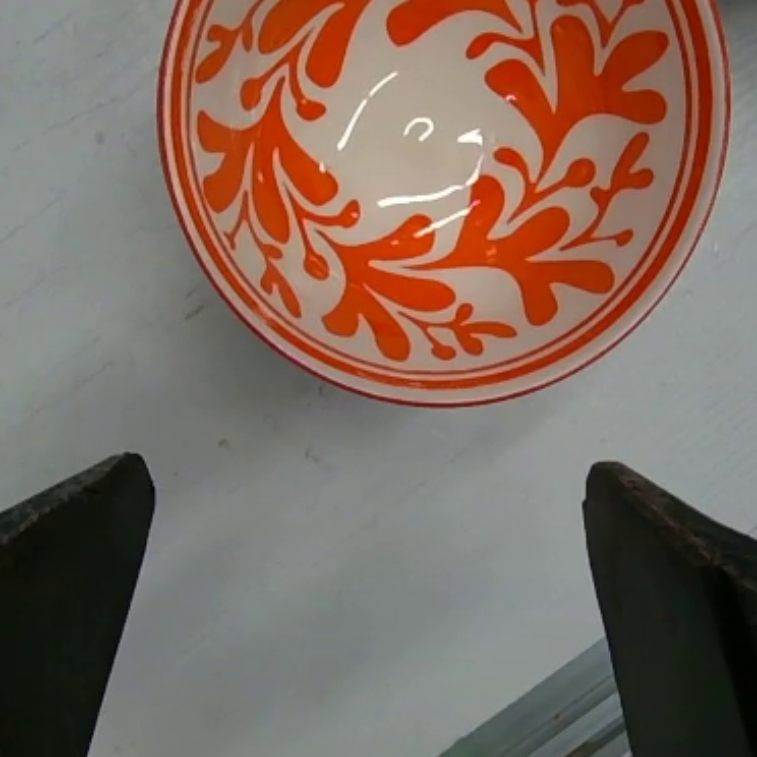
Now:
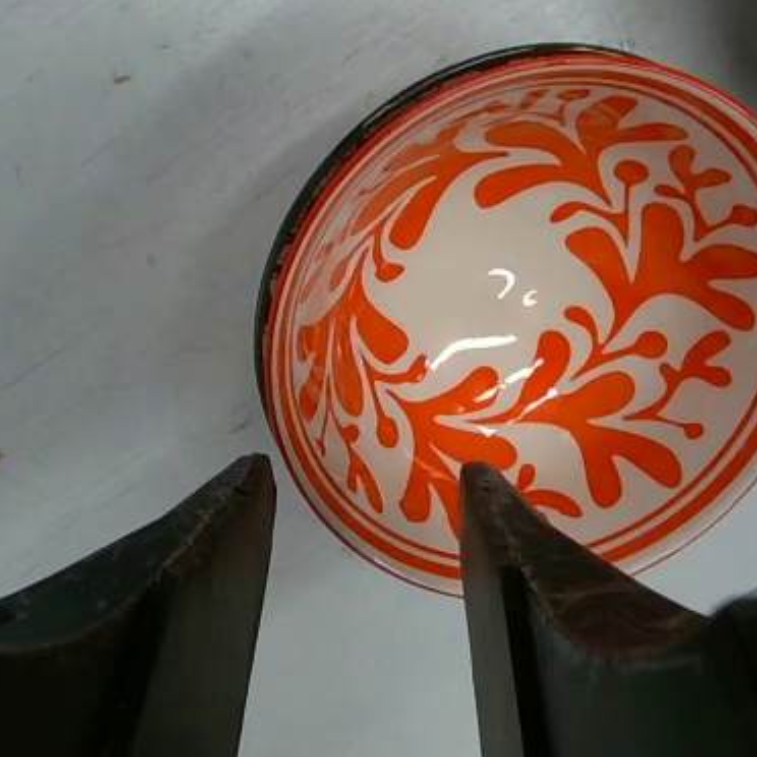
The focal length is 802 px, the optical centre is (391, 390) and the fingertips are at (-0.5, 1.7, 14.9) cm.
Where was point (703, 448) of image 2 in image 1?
[632, 250]
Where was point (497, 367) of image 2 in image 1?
[432, 214]
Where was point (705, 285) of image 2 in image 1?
[619, 92]
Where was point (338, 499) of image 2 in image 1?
[256, 299]
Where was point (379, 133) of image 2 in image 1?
out of view
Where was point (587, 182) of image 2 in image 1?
[494, 7]
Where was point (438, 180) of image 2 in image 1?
[347, 8]
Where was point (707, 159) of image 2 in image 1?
out of view
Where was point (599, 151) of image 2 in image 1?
out of view
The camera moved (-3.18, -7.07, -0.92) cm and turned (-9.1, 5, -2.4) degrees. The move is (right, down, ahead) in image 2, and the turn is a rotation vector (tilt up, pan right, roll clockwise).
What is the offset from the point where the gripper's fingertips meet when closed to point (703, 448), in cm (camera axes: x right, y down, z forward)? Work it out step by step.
In image 1: (632, 250)
Lens distortion: small
Corrected for the turn = (632, 250) rotated by (9.1, -5, 2.4) degrees = (574, 128)
Parallax in y = 128 − 448 = -320 px
Pixels from centre = 128 − 390 = -262 px
Depth = (focal length × move down − pixels from centre × move ahead) ÷ parallax = (802 × (-7.07) − (-262) × (-0.92)) ÷ (-320) = (-5670.14 − 241.04) ÷ (-320) = -5911.18 ÷ (-320) = 18.5 cm
Right of the camera = (x − centre x) × depth ÷ focal length = (703 − 391) × 18.5 ÷ 802 = 7.2 cm
Down from the camera = (y − centre y) × depth ÷ focal length = (448 − 390) × 18.5 ÷ 802 = 1.3 cm
From the fingertips = (right, down, depth) − fingertips = (7.2, 1.3, 18.5) − (-0.5, 1.7, 14.9) = (7.7, -0.4, 3.6) cm
Between the fingers? no
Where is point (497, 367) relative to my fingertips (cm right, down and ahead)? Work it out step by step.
In image 1: (432, 214)
Lens distortion: small
Corrected for the turn = (432, 214) rotated by (9.1, -5, 2.4) degrees = (373, 75)
Parallax in y = 75 − 367 = -292 px
Pixels from centre = 75 − 390 = -315 px
Depth = (focal length × move down − pixels from centre × move ahead) ÷ parallax = (802 × (-7.07) − (-315) × (-0.92)) ÷ (-292) = (-5670.14 − 289.8) ÷ (-292) = -5959.94 ÷ (-292) = 20.4 cm
Right of the camera = (x − centre x) × depth ÷ focal length = (497 − 391) × 20.4 ÷ 802 = 2.7 cm
Down from the camera = (y − centre y) × depth ÷ focal length = (367 − 390) × 20.4 ÷ 802 = -0.6 cm
From the fingertips = (right, down, depth) − fingertips = (2.7, -0.6, 20.4) − (-0.5, 1.7, 14.9) = (3.2, -2.3, 5.5) cm
Between the fingers? no
